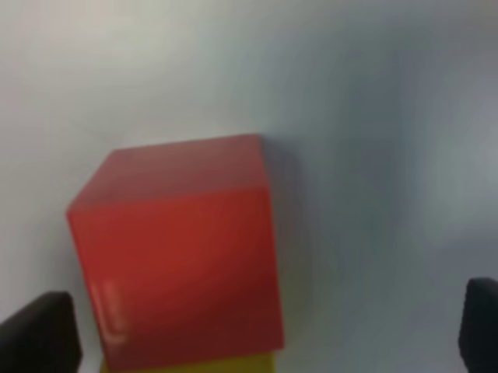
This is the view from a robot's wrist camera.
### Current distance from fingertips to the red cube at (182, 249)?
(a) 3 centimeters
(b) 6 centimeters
(a)

